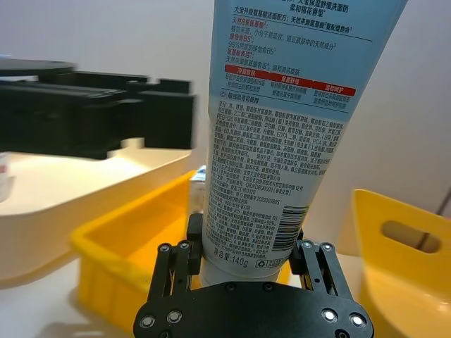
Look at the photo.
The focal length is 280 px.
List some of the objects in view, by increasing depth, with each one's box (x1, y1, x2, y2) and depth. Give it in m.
1. yellow plastic bin: [71, 172, 194, 332], 0.290 m
2. white bottle: [0, 152, 10, 202], 0.340 m
3. beige plastic tray: [0, 141, 190, 287], 0.396 m
4. yellow plastic bin: [354, 190, 451, 338], 0.407 m

